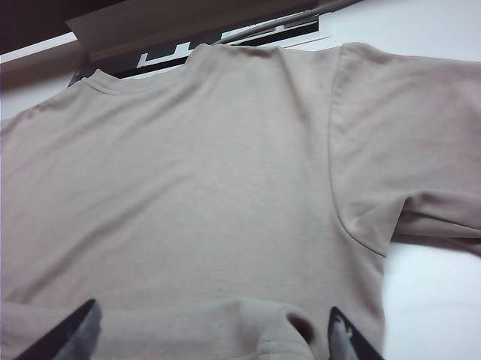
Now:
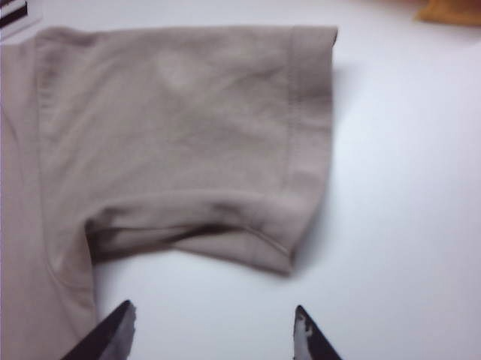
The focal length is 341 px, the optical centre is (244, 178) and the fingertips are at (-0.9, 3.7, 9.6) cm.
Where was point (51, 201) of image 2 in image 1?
[340, 177]
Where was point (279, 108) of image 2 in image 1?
out of view
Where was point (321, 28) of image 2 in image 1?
out of view
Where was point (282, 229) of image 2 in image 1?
out of view
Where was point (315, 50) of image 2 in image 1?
out of view
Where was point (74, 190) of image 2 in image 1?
[364, 174]
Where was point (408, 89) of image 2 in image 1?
out of view
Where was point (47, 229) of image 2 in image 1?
[337, 197]
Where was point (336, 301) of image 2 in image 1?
out of view
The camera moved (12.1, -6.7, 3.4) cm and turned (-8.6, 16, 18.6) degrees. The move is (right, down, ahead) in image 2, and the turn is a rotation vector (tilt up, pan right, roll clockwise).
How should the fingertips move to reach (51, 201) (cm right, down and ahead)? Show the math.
Same point in image 1: (340, 177)
Lens distortion: small
Corrected for the turn = (340, 177) rotated by (8.6, -16, -18.6) degrees = (231, 112)
Shift in x = 231 - 51 = 180 px
Pixels from centre = 231 - 244 = -13 px
Depth = (focal length * move right - pixels from centre * move ahead) / shift = (341 * 12.1 - (-13) * 3.4) / 180 = (4126.1 - (-44.2)) / 180 = 4170.3 / 180 = 23.2 cm
Right of the camera = (x - centre x) * depth / focal length = (51 - 244) * 23.2 / 341 = -13.1 cm
Down from the camera = (y - centre y) * depth / focal length = (201 - 178) * 23.2 / 341 = 1.6 cm
Offset = (right, down, depth) - fingertips = (-13.1, 1.6, 23.2) - (-0.9, 3.7, 9.6) = (-12.2, -2.1, 13.6) cm
Between the fingers? no
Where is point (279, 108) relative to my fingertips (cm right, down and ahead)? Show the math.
Same point in image 1: out of view, so can't triangulate
Depth ~ 21.3 cm
Right of the camera = (x - centre x) * depth / focal length = (279 - 244) * 21.3 / 341 = 2.2 cm
Down from the camera = (y - centre y) * depth / focal length = (108 - 178) * 21.3 / 341 = -4.4 cm
Offset = (right, down, depth) - fingertips = (2.2, -4.4, 21.3) - (-0.9, 3.7, 9.6) = (3.1, -8.1, 11.7) cm
Between the fingers? no
